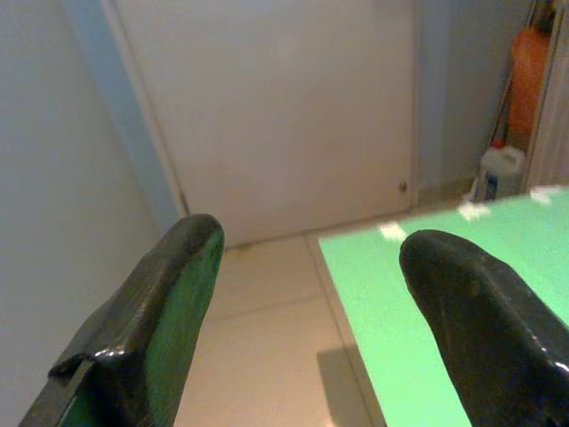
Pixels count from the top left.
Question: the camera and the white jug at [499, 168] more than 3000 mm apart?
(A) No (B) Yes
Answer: A

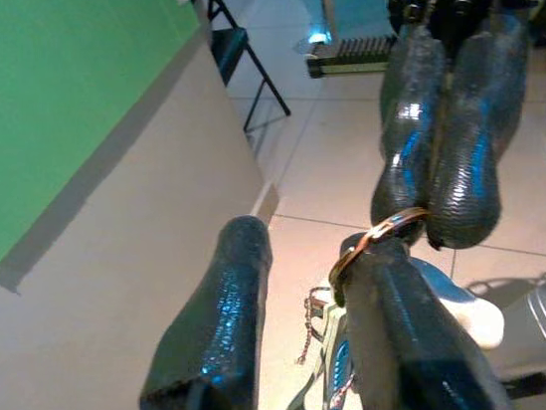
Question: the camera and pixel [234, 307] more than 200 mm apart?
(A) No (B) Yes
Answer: A

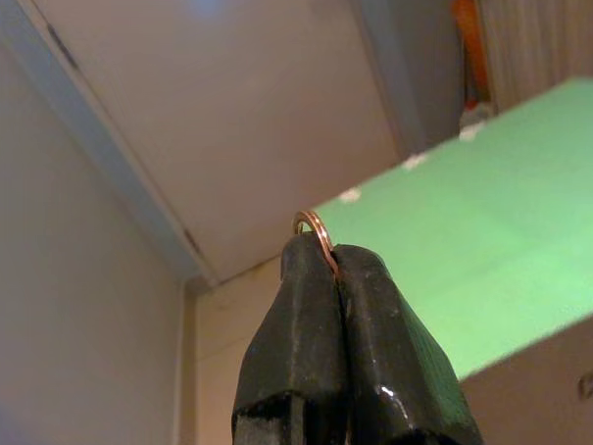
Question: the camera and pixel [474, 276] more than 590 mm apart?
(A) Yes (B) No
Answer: B

